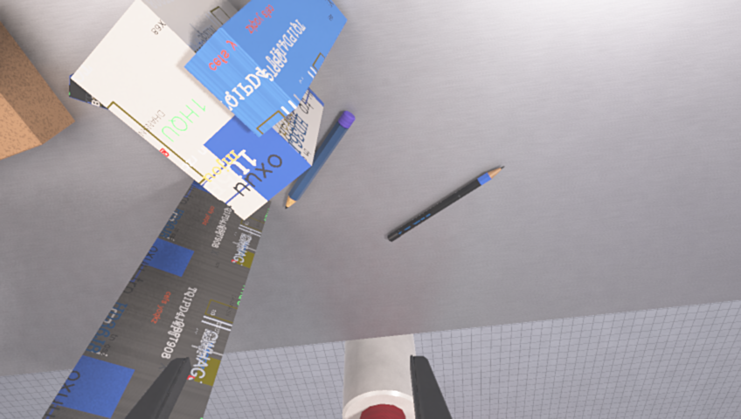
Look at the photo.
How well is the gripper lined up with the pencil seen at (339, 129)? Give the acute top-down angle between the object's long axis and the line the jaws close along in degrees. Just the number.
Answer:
55
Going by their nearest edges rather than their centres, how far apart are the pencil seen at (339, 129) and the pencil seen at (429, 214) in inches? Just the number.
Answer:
3.2
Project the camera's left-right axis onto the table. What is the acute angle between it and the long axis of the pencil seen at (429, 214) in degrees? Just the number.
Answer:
38
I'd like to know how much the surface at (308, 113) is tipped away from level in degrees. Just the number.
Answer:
90
